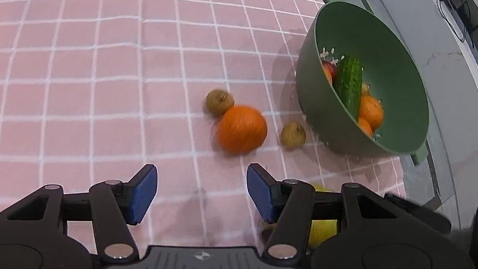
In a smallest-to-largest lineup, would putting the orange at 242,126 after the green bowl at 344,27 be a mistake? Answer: Yes.
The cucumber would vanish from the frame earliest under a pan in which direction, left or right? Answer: Left.
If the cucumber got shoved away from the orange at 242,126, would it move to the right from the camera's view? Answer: Yes.
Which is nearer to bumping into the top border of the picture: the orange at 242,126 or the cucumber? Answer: The cucumber.
